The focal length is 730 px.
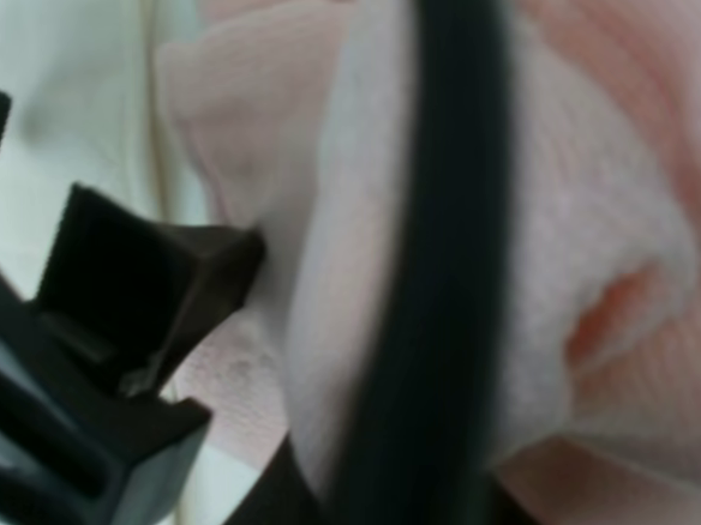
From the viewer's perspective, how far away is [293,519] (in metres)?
0.084

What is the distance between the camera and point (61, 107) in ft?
0.800

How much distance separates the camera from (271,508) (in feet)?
0.281

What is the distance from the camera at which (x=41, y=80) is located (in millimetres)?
248

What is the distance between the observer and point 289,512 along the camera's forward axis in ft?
0.279

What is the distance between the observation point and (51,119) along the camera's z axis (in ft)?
0.810

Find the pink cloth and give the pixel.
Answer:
(589, 206)

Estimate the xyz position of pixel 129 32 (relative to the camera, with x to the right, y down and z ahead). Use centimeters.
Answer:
(-6.8, -7.1, 22.7)

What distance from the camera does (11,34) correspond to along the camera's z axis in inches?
9.99

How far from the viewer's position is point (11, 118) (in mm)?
256

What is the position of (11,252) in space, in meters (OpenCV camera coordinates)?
(-0.120, -0.004, 0.262)
